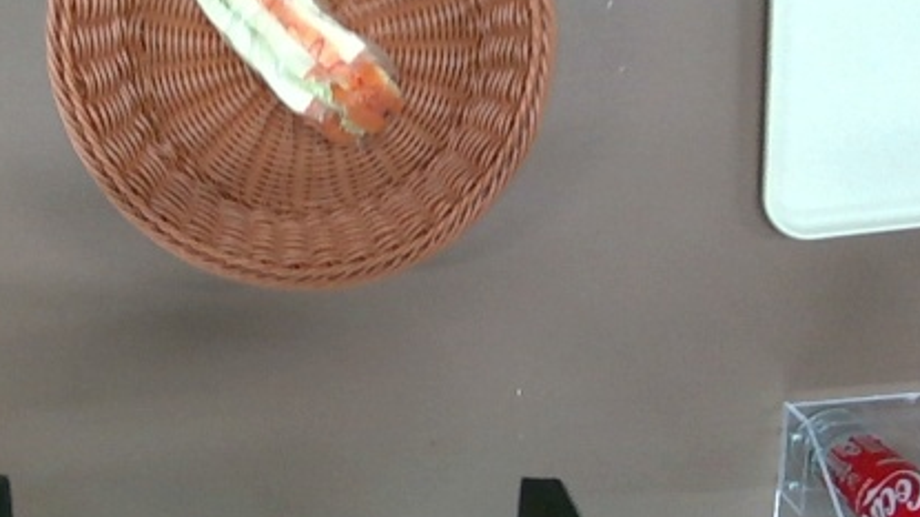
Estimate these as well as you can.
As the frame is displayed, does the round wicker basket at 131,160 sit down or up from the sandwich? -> down
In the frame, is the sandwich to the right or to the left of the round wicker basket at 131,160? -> right
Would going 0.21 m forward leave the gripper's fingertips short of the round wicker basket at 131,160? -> yes
